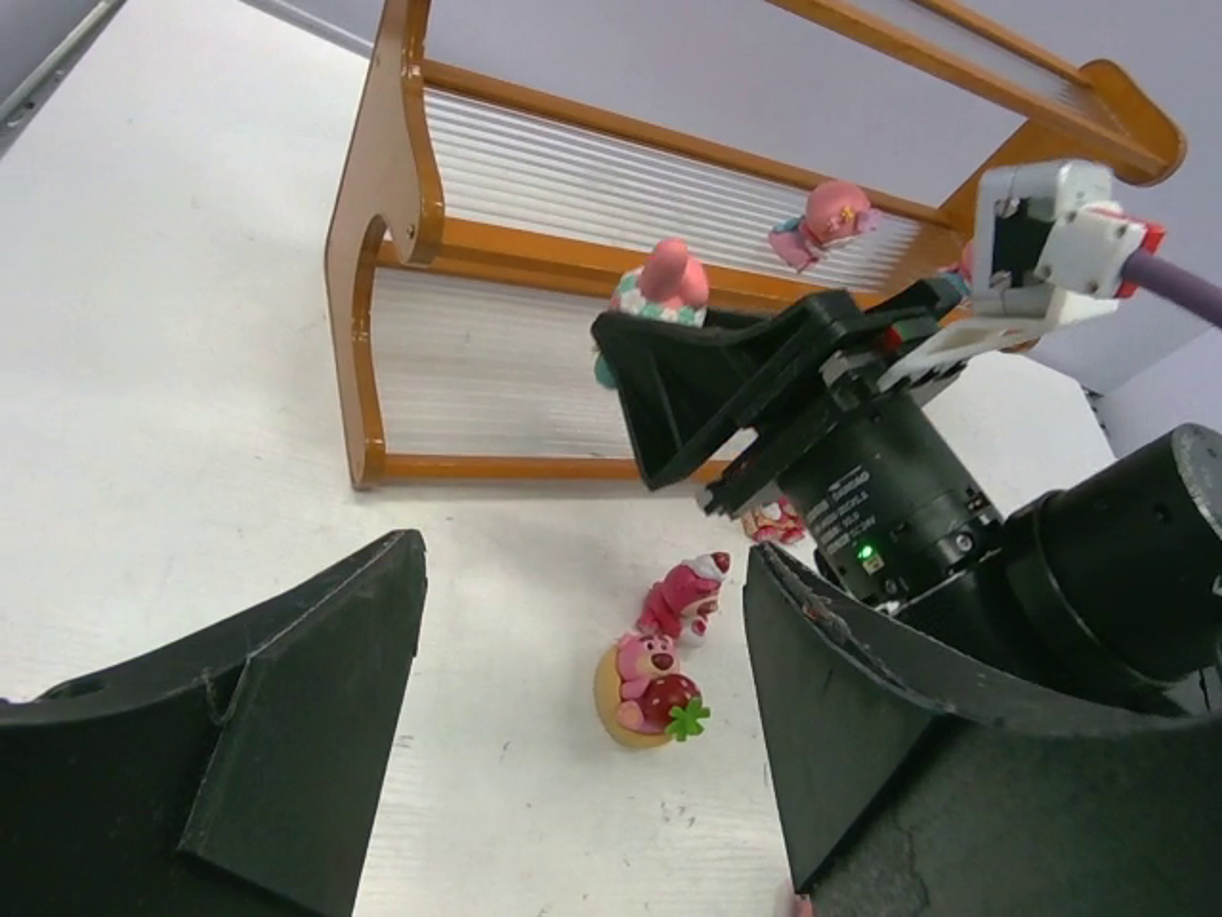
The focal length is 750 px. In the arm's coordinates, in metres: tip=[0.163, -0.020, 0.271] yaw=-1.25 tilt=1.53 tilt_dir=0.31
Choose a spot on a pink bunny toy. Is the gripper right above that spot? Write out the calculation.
Pink bunny toy: at (842, 214)
Going straight down, the gripper lands at: (338, 810)
Gap right in the picture: about 0.179 m
Gap up in the picture: about 0.303 m
Picture right, in the arm's axes = (cos(yaw), sin(yaw)) = (cos(-1.25), sin(-1.25)) = (0.315, -0.949)
Picture up, in the arm's axes = (-sin(yaw), cos(yaw)) = (0.949, 0.315)
Move = gap right * picture right + gap up * picture up = 0.179 * (0.315, -0.949) + 0.303 * (0.949, 0.315) = (0.344, -0.074) m
New position = tip + move = (0.163, -0.020) + (0.344, -0.074) = (0.507, -0.094) m
Length of the move = sqrt(0.344^2 + (-0.074)^2) = 0.352 m
Lined up (within 0.02 m)? 0.352 >= 0.02, so no
